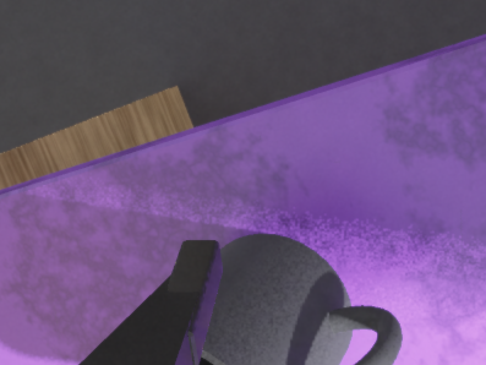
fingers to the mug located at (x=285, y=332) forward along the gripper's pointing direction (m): 0.09
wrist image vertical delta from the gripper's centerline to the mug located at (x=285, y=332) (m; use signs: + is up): -0.11
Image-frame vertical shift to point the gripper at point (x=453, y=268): down
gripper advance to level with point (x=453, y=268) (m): 0.13
